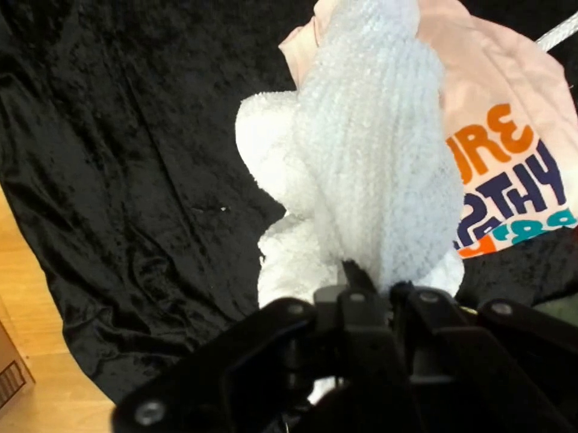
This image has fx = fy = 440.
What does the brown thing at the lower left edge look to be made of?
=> It looks like cardboard.
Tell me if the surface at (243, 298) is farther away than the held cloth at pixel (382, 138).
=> yes
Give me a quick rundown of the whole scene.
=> A black gripper is holding a fluffy white or pale blue cloth over a black velvety sheet. A pink garment with colorful lettering lies to the right. Wood-toned flooring and part of a cardboard box show at the lower left.
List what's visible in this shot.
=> A black gripper, a fluffy pale cloth, a pink garment with printed lettering, a black velvety sheet, a bit of white cord or strap, a wood-toned surface and part of a brown box.
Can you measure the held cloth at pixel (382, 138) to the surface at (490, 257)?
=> 35.1 centimeters
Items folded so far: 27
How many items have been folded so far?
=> 27 items have been folded so far.
